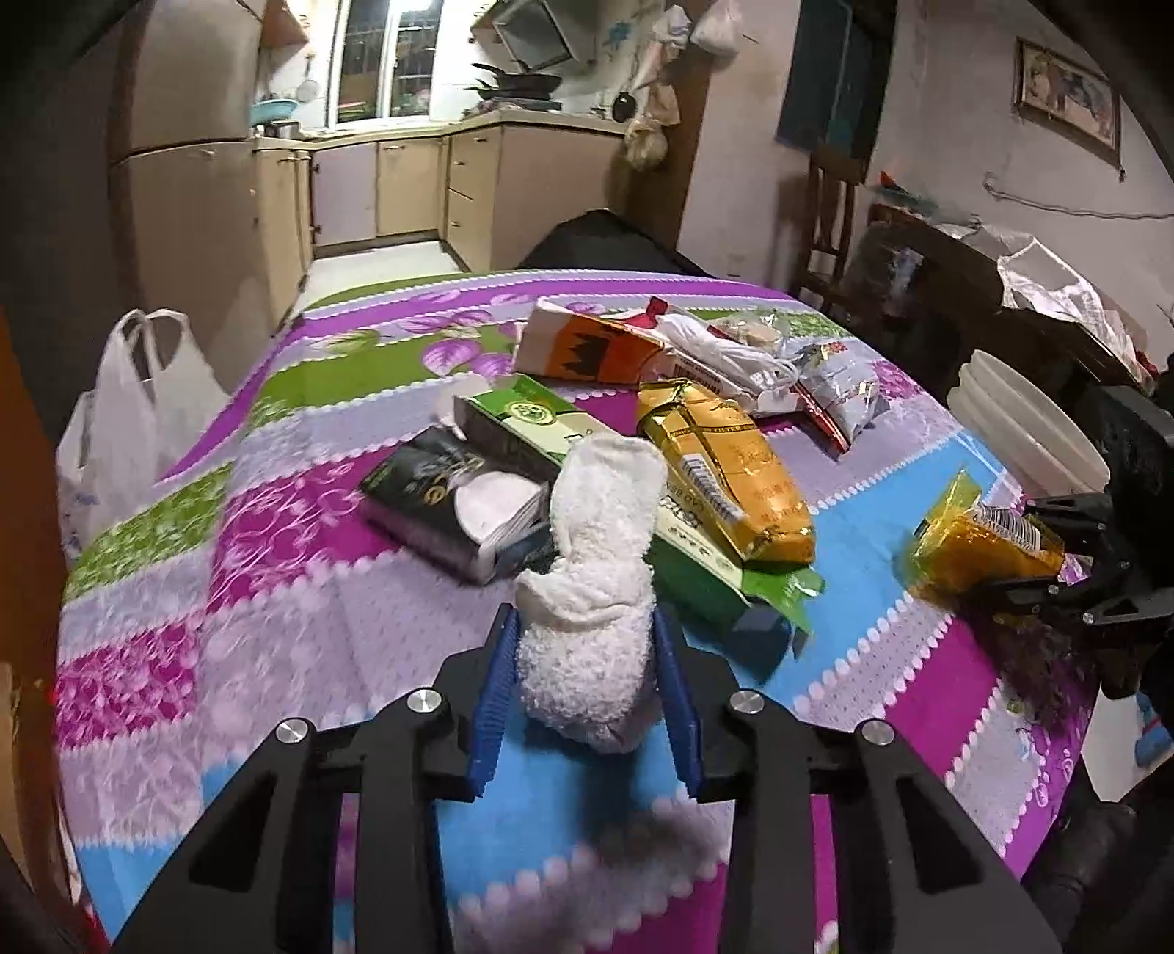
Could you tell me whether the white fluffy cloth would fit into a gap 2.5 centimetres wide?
no

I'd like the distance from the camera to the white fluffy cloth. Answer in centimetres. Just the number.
11.0

